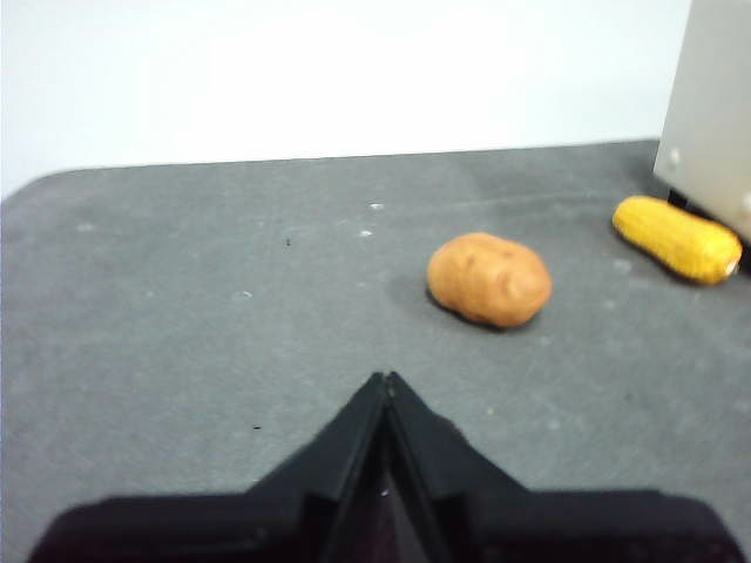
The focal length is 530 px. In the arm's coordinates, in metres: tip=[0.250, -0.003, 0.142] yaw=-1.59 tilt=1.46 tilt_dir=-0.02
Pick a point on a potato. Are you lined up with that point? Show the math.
Potato: at (488, 278)
Going straight down, the gripper lands: below the picture
Offset right in the picture: about 0.068 m
Offset up in the picture: about 0.214 m
Picture right, in the arm's axes = (cos(yaw), sin(yaw)) = (cos(-1.59), sin(-1.59)) = (-0.019, -1.000)
Picture up, in the arm's axes = (-sin(yaw), cos(yaw)) = (1.000, -0.019)
Move = offset right * picture right + offset up * picture up = 0.068 * (-0.019, -1.000) + 0.214 * (1.000, -0.019) = (0.213, -0.072) m
Target = tip + move = (0.250, -0.003) + (0.213, -0.072) = (0.463, -0.075) m
Distance to move = sqrt(0.213^2 + (-0.072)^2) = 0.225 m
Lined up (within 0.02 m)? 0.225 >= 0.02, so no
